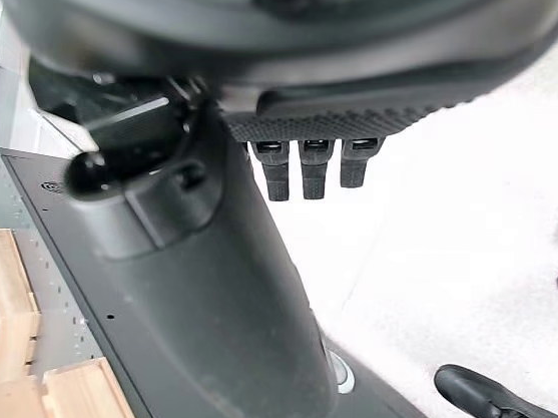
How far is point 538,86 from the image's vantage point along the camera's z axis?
0.46 metres

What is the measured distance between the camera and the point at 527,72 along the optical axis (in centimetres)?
46.6

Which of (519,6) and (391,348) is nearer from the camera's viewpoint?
(519,6)

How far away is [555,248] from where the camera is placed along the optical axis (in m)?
0.43

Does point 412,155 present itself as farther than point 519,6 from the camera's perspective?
Yes

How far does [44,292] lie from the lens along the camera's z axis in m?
0.59

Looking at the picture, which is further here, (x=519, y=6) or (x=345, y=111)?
(x=345, y=111)

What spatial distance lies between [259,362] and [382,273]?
55.2 cm

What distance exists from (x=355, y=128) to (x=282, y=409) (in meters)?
0.07

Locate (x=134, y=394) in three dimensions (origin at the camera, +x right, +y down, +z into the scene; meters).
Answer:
(-0.192, 0.245, 0.379)

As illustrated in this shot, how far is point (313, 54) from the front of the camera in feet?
0.16

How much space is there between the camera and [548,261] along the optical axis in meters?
0.44

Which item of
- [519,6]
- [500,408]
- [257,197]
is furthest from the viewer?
[500,408]

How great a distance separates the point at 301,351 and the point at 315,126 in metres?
0.06

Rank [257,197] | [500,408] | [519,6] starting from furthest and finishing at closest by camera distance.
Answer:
[500,408]
[257,197]
[519,6]

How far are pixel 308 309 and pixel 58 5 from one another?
0.07 m

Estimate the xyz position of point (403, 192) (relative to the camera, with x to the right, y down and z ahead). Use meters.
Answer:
(0.228, -0.030, 0.561)

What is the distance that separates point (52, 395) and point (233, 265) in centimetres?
44.1

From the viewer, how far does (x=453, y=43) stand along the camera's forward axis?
49 mm

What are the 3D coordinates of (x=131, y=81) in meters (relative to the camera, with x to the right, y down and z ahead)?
(-0.025, -0.022, 0.053)

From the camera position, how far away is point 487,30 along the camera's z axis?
0.05 meters

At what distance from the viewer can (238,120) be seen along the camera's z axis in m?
0.07

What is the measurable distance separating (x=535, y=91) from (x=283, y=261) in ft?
1.88
